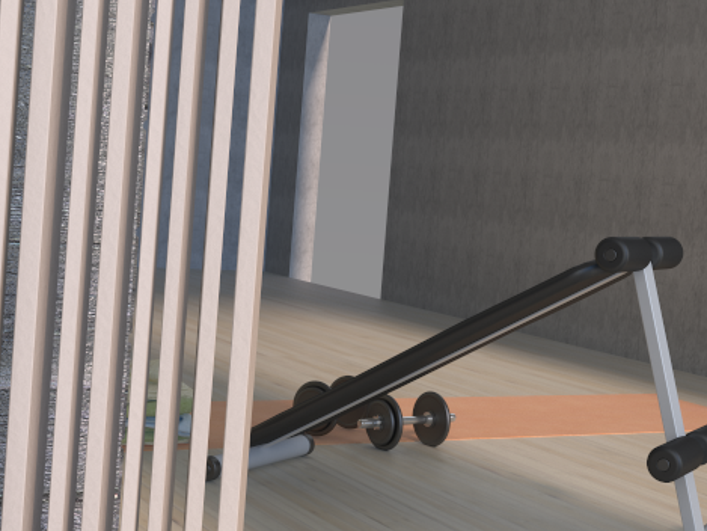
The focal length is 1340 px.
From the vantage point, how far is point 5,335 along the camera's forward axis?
1.51m

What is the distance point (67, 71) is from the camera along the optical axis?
40.9 inches

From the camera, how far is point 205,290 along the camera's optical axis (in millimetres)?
1076

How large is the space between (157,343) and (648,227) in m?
2.56

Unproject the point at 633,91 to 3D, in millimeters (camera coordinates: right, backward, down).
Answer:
(1467, -6957, -911)

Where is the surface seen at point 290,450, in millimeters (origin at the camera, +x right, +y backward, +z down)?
(-182, -3860, 530)

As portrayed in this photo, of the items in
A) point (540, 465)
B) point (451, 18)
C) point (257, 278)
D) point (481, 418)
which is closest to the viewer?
point (257, 278)

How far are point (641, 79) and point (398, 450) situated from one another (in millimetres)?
3421

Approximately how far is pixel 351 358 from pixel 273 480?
2519 millimetres

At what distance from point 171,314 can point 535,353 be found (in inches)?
232

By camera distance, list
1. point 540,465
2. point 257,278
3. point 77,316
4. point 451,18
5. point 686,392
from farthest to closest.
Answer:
point 451,18, point 686,392, point 540,465, point 257,278, point 77,316

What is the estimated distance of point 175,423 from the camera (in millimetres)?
1109

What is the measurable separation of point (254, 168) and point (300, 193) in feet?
30.7

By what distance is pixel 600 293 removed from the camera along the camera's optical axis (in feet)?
23.4

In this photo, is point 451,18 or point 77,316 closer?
point 77,316

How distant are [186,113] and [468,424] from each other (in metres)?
3.73

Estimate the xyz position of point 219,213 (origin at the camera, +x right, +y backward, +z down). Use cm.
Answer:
(-11, -107, -4)

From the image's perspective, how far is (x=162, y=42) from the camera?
40.8 inches

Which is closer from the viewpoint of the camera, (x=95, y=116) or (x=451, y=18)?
(x=95, y=116)

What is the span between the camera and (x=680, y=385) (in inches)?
239

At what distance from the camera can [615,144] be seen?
23.2ft

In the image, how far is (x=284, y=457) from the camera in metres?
3.84

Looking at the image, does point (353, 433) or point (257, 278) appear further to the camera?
point (353, 433)
